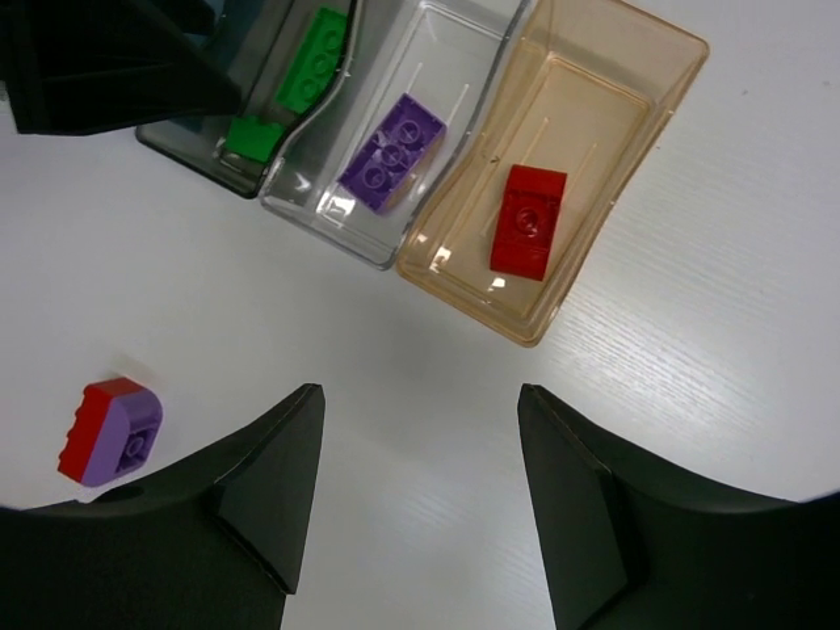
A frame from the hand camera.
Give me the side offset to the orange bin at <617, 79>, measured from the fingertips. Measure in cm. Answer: right: 11
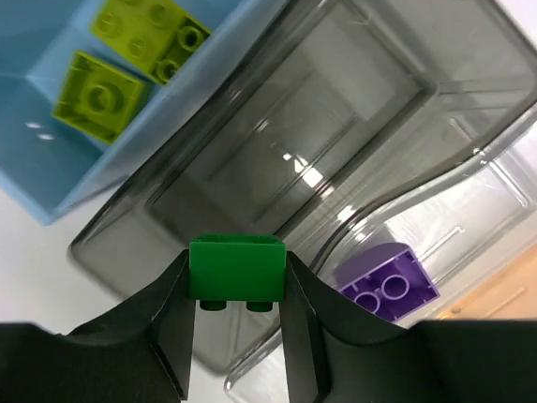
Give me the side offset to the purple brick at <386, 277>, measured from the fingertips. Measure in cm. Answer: right: 7
